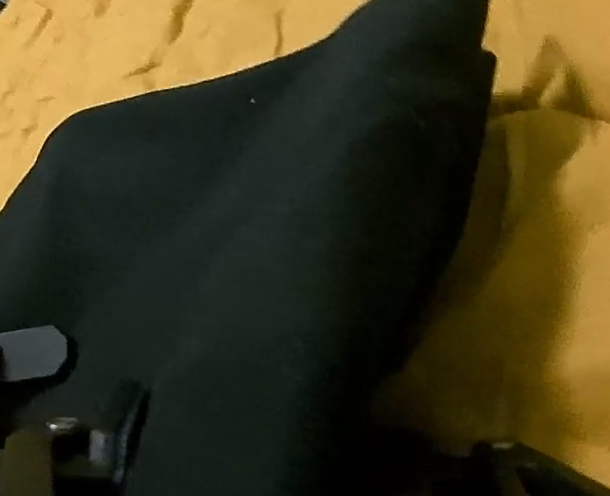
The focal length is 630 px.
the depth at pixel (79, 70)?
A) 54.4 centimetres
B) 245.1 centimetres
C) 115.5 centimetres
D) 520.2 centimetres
A)
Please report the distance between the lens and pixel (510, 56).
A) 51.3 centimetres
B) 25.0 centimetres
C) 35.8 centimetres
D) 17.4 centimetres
D)
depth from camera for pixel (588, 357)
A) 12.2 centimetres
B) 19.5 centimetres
A)
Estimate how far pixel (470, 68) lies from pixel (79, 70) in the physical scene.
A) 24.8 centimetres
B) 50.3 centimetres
B)
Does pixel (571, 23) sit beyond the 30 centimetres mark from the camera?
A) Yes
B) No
B)
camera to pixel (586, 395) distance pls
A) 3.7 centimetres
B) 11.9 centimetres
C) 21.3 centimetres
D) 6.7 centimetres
B)
